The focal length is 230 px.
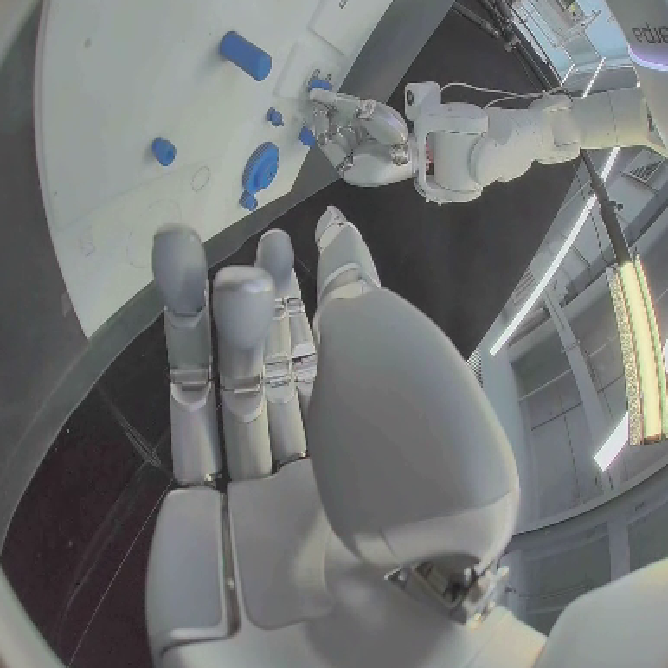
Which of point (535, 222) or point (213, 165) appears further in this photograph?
point (535, 222)

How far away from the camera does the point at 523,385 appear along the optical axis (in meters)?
2.10

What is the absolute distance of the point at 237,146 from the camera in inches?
8.07

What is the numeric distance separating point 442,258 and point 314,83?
0.99m

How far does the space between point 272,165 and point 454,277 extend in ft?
3.49

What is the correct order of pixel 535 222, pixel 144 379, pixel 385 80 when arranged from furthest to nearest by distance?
1. pixel 535 222
2. pixel 144 379
3. pixel 385 80

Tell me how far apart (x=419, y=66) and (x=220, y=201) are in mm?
726

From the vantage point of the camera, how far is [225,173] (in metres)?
0.22

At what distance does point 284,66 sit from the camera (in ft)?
0.56

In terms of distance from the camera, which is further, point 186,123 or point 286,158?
point 286,158

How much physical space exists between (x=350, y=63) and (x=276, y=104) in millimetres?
155

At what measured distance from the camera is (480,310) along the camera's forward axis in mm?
1121

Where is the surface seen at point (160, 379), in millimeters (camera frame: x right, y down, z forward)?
(-520, 116, 585)

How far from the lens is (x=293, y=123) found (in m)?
0.27

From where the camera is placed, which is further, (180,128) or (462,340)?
(462,340)

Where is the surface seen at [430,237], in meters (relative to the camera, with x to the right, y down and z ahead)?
(0.454, -0.362, 1.002)

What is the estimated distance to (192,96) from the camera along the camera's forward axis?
0.11 metres

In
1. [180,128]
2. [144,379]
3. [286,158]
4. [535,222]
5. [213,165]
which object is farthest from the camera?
[535,222]

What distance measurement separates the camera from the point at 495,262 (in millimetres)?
1002

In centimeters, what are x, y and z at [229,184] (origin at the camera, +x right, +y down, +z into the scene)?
(-12.6, -13.9, 23.7)

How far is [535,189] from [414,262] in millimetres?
758

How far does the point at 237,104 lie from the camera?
157 millimetres

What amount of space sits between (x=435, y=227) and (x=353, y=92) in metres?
0.77
